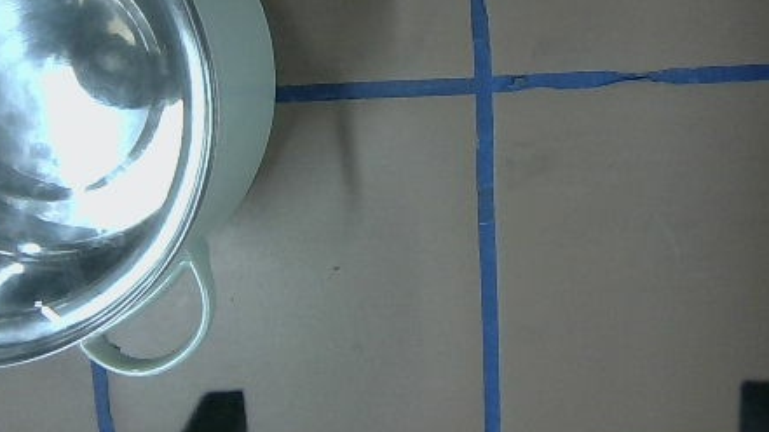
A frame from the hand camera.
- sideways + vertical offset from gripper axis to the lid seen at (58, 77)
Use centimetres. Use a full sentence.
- The sideways and vertical offset from the gripper's axis to the lid seen at (58, 77) is 21.1 cm to the left and 4.5 cm up.
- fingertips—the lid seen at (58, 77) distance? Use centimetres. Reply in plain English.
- Straight-line range from the fingertips to the lid seen at (58, 77): 35.5 cm.
